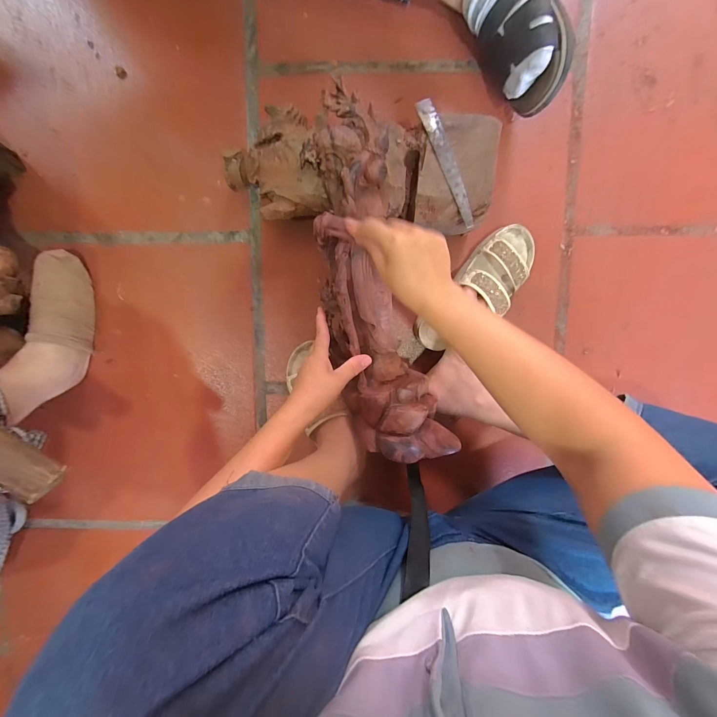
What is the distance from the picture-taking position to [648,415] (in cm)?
38.8

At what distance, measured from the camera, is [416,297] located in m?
0.34

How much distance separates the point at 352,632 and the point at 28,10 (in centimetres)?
91.4

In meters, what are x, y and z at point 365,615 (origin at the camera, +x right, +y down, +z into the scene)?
(0.005, 0.192, 0.236)

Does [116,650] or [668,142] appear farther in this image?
[668,142]

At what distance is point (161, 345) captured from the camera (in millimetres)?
551

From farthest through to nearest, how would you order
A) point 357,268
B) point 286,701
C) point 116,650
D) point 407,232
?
point 357,268 → point 407,232 → point 286,701 → point 116,650

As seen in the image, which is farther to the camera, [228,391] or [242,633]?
[228,391]

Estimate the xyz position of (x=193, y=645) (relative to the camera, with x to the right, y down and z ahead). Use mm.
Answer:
(-75, 130, 143)

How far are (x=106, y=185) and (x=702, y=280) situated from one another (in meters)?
0.99

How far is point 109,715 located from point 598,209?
0.73 metres

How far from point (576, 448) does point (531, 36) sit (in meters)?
0.50

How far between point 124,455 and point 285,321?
0.38 metres

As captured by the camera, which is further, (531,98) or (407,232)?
(531,98)

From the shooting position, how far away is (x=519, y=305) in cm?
53.6

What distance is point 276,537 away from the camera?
8.04 inches

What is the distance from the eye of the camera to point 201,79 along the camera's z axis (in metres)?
0.49

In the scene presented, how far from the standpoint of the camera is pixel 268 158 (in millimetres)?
438

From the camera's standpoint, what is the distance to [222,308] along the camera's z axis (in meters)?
0.55

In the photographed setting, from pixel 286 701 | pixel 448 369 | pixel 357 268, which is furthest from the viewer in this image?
pixel 448 369

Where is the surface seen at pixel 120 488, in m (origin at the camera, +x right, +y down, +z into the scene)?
(-0.436, 0.239, 0.579)

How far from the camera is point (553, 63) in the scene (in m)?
0.41

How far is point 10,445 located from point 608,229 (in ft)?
2.81
